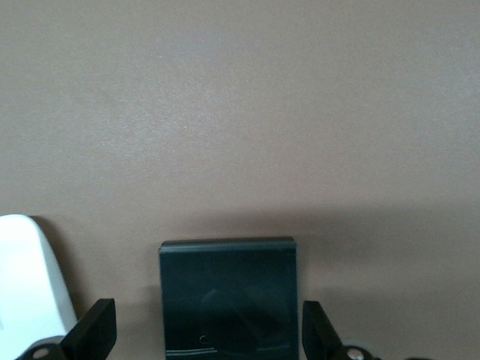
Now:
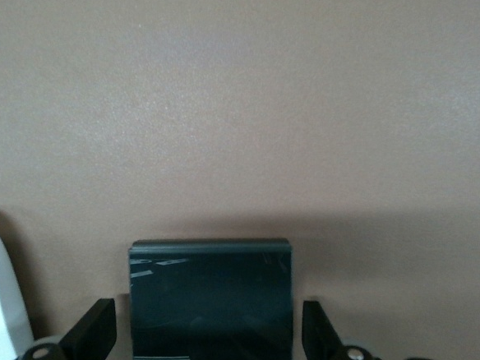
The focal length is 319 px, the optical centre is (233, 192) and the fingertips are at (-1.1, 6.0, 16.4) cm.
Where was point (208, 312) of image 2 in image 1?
[225, 305]
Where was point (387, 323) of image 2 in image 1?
[385, 310]
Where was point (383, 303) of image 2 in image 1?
[381, 292]
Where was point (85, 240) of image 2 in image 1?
[118, 242]
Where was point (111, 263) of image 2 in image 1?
[141, 261]
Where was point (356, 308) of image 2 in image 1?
[356, 297]
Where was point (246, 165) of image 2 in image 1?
[255, 166]
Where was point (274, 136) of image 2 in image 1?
[279, 137]
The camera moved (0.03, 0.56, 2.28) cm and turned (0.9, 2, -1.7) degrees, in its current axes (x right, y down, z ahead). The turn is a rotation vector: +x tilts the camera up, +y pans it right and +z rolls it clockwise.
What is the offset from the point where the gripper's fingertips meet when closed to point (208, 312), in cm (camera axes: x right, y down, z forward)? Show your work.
In image 1: (225, 305)
Lens distortion: small
Without the rotation = (225, 305) rotated by (-0.9, -2, 1.7) degrees = (210, 310)
Shift in x = 210 - 208 = 2 px, too small to triangulate
Depth by eye ~ 13.9 cm
Right of the camera = (x - centre x) * depth / focal length = (208 - 233) * 13.9 / 319 = -1.1 cm
Down from the camera = (y - centre y) * depth / focal length = (312 - 192) * 13.9 / 319 = 5.2 cm
From the fingertips = (right, down, depth) - fingertips = (-1.1, 5.2, 13.9) - (-1.1, 6.0, 16.4) = (0.0, -0.8, -2.5) cm
Between the fingers? maybe
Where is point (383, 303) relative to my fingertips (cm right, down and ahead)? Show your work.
In image 1: (381, 292)
Lens distortion: small
Without the rotation = (381, 292) rotated by (-0.9, -2, 1.7) degrees = (365, 300)
Shift in x = 365 - 383 = -18 px
Pixels from centre = 365 - 233 = 132 px
Depth = (focal length * move right - pixels from centre * move ahead) / shift = (319 * 0.03 - 132 * 2.28) / (-18) = (9.57 - 300.96) / (-18) = -291.39 / (-18) = 16.2 cm
Right of the camera = (x - centre x) * depth / focal length = (383 - 233) * 16.2 / 319 = 7.6 cm
Down from the camera = (y - centre y) * depth / focal length = (303 - 192) * 16.2 / 319 = 5.6 cm
From the fingertips = (right, down, depth) - fingertips = (7.6, 5.6, 16.2) - (-1.1, 6.0, 16.4) = (8.7, -0.4, -0.2) cm
Between the fingers? no
